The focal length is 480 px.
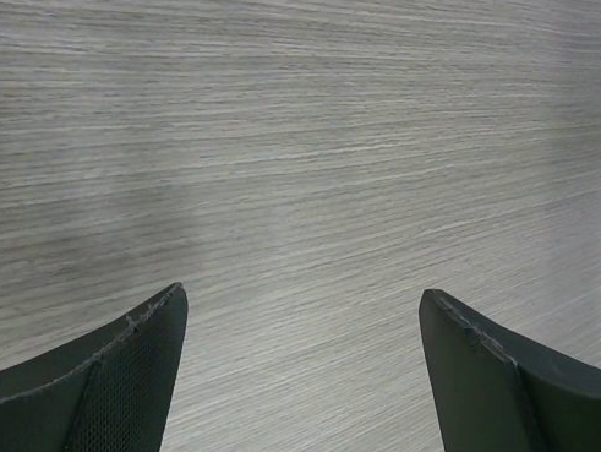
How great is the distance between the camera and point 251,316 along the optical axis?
0.724 ft

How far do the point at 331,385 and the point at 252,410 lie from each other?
45 millimetres

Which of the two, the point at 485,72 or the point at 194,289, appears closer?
the point at 194,289

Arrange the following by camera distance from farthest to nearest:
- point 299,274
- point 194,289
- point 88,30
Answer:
point 299,274 → point 194,289 → point 88,30

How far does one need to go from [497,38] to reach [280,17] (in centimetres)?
15.8

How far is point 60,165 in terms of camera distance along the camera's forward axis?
0.576ft

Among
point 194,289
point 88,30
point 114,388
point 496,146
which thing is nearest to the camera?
point 114,388

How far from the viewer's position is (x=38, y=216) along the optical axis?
173 millimetres

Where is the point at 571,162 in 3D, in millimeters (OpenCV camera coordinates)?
(205, -48, 355)

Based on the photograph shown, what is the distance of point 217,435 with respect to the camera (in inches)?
8.47

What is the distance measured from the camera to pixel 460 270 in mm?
296

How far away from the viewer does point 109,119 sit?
183 mm

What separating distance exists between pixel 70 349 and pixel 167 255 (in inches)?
4.07

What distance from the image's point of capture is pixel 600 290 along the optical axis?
39.5 centimetres

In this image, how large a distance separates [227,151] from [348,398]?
145mm

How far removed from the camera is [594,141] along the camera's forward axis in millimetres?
372

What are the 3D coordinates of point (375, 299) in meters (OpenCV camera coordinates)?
(0.041, 0.040, 0.260)

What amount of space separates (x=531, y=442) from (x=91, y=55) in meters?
0.182

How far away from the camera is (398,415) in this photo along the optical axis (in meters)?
0.276

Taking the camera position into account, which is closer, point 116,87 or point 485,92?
point 116,87

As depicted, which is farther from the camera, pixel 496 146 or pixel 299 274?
pixel 496 146

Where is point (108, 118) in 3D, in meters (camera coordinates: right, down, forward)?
(-0.072, -0.040, 0.183)

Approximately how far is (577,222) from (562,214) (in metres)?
0.022
